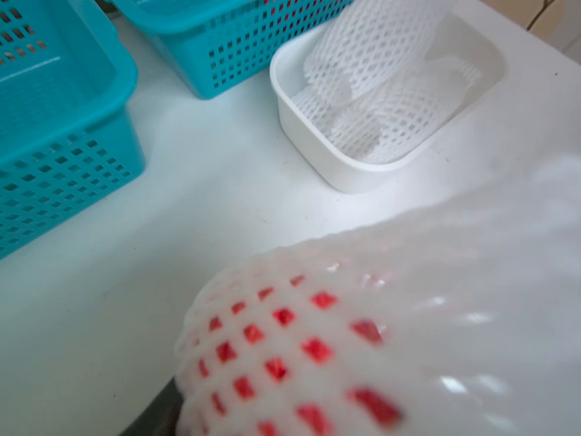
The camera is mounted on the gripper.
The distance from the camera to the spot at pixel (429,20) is 0.240 m.
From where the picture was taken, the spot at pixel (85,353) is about 0.194 m away.
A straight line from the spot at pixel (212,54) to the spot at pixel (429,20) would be 0.219 m long.
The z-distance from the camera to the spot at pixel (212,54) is 0.237 m.
